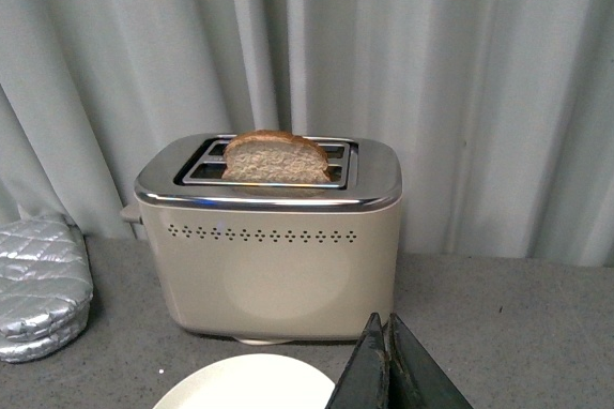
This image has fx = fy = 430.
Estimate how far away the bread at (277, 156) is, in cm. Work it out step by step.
Actual size ≈ 9.0 cm
Edge pixels: (224, 155), (327, 158)
Size in pixels = √((327 − 224)² + (158 − 155)²) = 103 px
Distance = focal length × actual size ÷ size in pixels = 430 × 9.0 ÷ 103 = 37.6 cm
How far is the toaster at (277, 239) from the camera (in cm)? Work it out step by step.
Actual size ≈ 23.5 cm
Edge pixels: (147, 235), (397, 243)
Size in pixels = √((397 − 147)² + (243 − 235)²) = 250 px
Distance = focal length × actual size ÷ size in pixels = 430 × 23.5 ÷ 250 = 40.4 cm
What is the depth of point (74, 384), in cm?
42.1
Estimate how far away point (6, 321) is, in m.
0.431
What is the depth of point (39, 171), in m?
0.594
